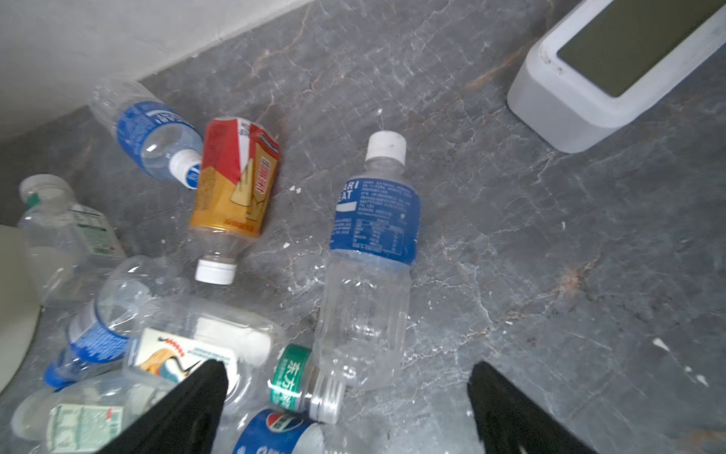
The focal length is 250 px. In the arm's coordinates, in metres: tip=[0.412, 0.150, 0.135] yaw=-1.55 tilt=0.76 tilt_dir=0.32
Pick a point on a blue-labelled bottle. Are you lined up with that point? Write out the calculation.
Blue-labelled bottle: at (373, 252)
Where the gripper would land if lowered straight down: (373, 341)
Error right in the image ≈ 0.003 m
Error up in the image ≈ 0.051 m
Image right, in the arm's axes = (cos(yaw), sin(yaw)) = (cos(-1.55), sin(-1.55)) = (0.021, -1.000)
Image up, in the arm's axes = (-sin(yaw), cos(yaw)) = (1.000, 0.021)
Move = error right × image right + error up × image up = 0.003 × (0.021, -1.000) + 0.051 × (1.000, 0.021) = (0.051, -0.002) m
New position = tip + move = (0.412, 0.150) + (0.051, -0.002) = (0.463, 0.148) m
Length of the move = √(0.051² + (-0.002)²) = 0.051 m
Lined up (within 0.02 m)? 0.051 ≥ 0.02, so no
